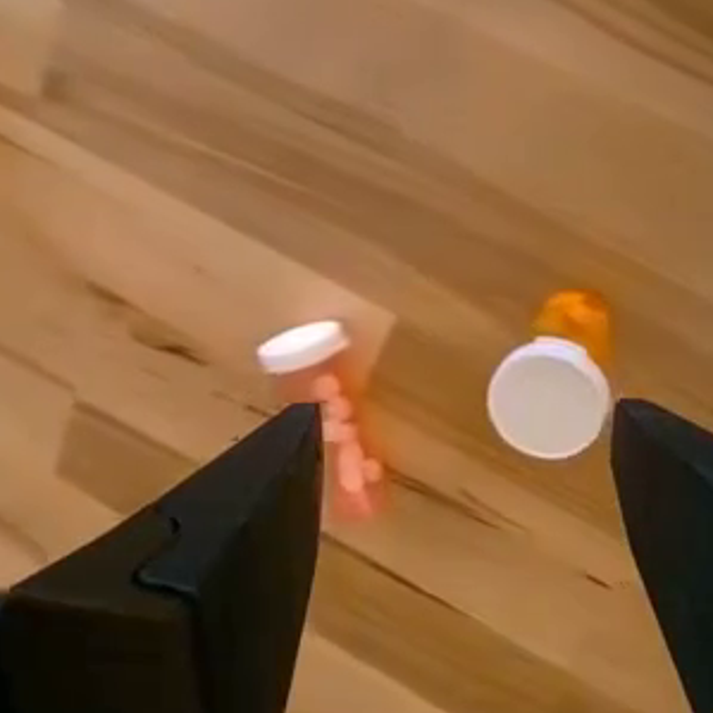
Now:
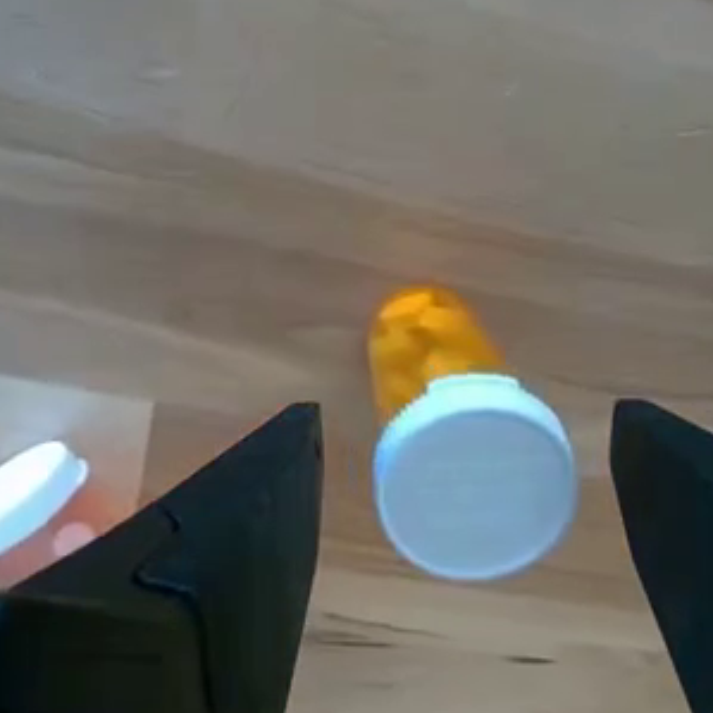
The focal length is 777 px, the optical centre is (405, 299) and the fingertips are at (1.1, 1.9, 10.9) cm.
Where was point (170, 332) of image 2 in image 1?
[419, 277]
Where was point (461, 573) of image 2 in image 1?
[535, 453]
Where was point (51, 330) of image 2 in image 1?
[351, 254]
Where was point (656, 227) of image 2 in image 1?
out of view
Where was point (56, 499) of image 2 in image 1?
[326, 352]
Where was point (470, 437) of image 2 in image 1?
[548, 372]
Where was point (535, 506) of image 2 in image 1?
[573, 421]
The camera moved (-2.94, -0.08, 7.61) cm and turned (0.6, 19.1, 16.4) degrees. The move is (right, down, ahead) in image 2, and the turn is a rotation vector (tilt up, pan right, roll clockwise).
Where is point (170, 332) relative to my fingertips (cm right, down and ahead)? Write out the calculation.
Match in image 1: (419, 277)
Lens distortion: small
With the camera's turn undone = (419, 277) rotated by (-0.6, -19.1, -16.4) degrees = (149, 319)
Disparity in x = 149 − 170 = -21 px
Pixels from centre = 149 − 405 = -256 px
Depth = (focal length × move right − pixels from centre × move ahead) ÷ disparity = (777 × (-2.94) − (-256) × 7.61) ÷ (-21) = (-2284.38 − (-1948.16)) ÷ (-21) = -336.22 ÷ (-21) = 16.0 cm
Right of the camera = (x − centre x) × depth ÷ focal length = (170 − 405) × 16.0 ÷ 777 = -4.8 cm
Down from the camera = (y − centre y) × depth ÷ focal length = (332 − 299) × 16.0 ÷ 777 = 0.7 cm
From the fingertips = (right, down, depth) − fingertips = (-4.8, 0.7, 16.0) − (1.1, 1.9, 10.9) = (-5.9, -1.2, 5.1) cm
Between the fingers? no
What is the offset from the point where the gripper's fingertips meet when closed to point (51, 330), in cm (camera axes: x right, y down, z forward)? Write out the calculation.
Match in image 1: (351, 254)
Lens distortion: small, but there's too little parallax to triangulate reliably
Estimated depth ≈ 15.0 cm
Right of the camera = (x − centre x) × depth ÷ focal length = (51 − 405) × 15.0 ÷ 777 = -6.8 cm
Down from the camera = (y − centre y) × depth ÷ focal length = (330 − 299) × 15.0 ÷ 777 = 0.6 cm
From the fingertips = (right, down, depth) − fingertips = (-6.8, 0.6, 15.0) − (1.1, 1.9, 10.9) = (-7.9, -1.3, 4.1) cm
Between the fingers? no
